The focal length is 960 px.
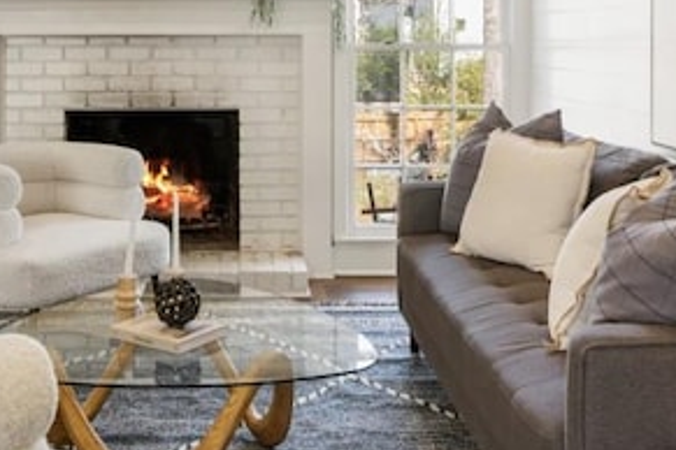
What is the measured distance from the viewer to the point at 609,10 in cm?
394

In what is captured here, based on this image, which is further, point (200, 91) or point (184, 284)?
point (200, 91)

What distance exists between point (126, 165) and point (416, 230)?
122 cm

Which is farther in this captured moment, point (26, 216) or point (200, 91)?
point (200, 91)

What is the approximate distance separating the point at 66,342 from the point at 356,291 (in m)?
2.38

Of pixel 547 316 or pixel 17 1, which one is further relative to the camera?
pixel 17 1

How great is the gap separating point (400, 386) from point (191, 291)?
1.06 metres

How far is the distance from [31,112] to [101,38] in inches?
20.8

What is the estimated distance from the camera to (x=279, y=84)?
494cm

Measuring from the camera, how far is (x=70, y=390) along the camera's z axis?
7.70 ft

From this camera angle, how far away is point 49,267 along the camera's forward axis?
3.35m

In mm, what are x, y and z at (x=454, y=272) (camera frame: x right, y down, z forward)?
(359, 145, 3107)

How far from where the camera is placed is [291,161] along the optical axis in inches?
196

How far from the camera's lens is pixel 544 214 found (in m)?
3.14

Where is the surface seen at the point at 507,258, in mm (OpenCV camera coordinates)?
(538, 103, 3191)

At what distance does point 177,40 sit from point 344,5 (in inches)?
34.9

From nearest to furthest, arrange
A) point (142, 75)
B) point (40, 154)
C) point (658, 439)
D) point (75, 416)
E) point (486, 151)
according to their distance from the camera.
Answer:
point (658, 439), point (75, 416), point (486, 151), point (40, 154), point (142, 75)

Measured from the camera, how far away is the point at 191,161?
4998mm

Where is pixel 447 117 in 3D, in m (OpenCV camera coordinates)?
(0.57, -0.58, 5.14)

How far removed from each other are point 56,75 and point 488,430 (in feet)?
10.8

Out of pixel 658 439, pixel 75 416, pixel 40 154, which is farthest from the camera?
pixel 40 154

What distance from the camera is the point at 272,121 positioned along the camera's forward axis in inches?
195

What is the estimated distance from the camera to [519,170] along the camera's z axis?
3.25 m
